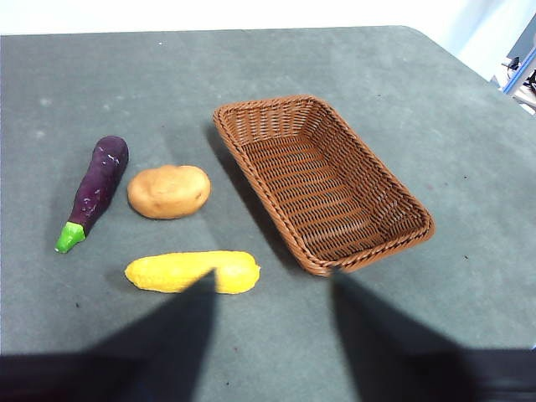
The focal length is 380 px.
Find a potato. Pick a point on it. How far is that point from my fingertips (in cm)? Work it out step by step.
Where the fingertips would meet: pixel (274, 278), depth ≈ 13.3 cm
Potato: pixel (168, 192), depth ≈ 42.4 cm
Ahead = object depth - fingertip depth = 42.4 - 13.3 = 29.1 cm
Right of the fingertips ≈ -11.8 cm
Down from the fingertips ≈ -3.8 cm
Distance = √(ahead² + right² + down²) = √(29.1² + (-11.8)² + (-3.8)²) = 31.6 cm
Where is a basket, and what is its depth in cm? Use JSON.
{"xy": [343, 213], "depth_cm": 51.8}
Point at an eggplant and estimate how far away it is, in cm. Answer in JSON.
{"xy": [106, 167], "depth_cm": 44.6}
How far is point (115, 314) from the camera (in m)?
0.371
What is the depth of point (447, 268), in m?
0.509
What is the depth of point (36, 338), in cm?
34.1
